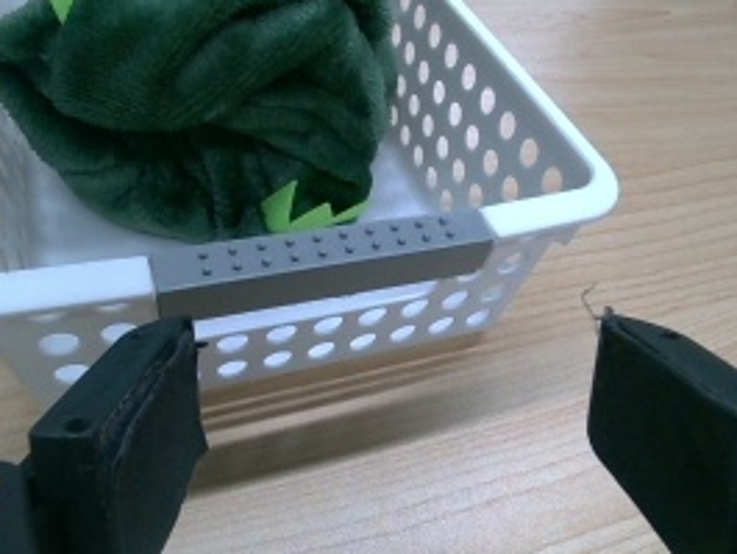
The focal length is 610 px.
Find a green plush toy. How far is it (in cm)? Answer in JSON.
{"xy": [196, 96], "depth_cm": 16.8}
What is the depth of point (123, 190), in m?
0.208
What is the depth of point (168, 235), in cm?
21.9
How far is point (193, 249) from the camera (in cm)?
12.9
